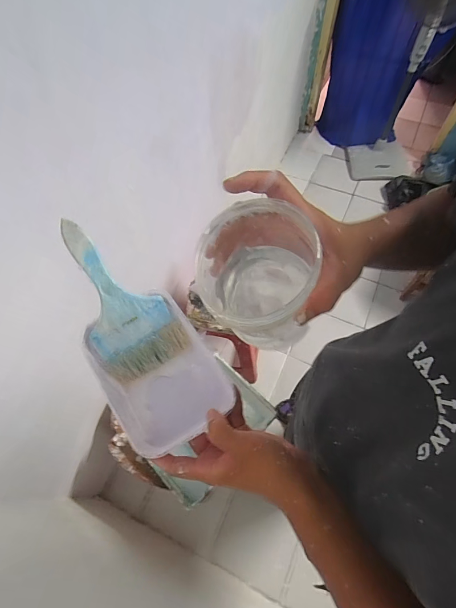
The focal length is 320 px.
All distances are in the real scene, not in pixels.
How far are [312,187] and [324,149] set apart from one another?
365 mm

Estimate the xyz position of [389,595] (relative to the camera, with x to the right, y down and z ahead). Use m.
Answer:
(0.136, 0.245, 0.272)

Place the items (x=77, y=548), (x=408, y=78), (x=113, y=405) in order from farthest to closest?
(x=408, y=78) → (x=77, y=548) → (x=113, y=405)

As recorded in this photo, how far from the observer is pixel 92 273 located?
0.36 m

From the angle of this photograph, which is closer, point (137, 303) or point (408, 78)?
point (137, 303)

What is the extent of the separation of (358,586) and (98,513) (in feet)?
3.53

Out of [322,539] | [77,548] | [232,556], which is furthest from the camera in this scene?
[232,556]

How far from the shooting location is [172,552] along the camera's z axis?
3.542 ft

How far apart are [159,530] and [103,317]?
114.8 centimetres

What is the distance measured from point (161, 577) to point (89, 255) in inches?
35.61

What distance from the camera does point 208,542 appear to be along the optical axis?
3.914 feet

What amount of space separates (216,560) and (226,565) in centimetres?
3.5

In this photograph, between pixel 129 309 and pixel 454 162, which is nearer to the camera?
pixel 129 309

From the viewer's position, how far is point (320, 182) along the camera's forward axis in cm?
195.6

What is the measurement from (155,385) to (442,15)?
6.484ft

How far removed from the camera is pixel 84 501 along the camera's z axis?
1.11m

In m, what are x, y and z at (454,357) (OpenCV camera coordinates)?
(0.260, 0.061, 0.371)

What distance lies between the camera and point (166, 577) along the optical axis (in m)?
0.86

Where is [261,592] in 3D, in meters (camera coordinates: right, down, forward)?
(0.114, 0.988, 1.107)

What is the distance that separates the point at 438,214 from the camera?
1.152 feet

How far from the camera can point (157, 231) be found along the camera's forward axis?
1.57 meters

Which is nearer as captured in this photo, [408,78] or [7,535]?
[7,535]

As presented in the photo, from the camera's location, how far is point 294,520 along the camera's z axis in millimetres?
306
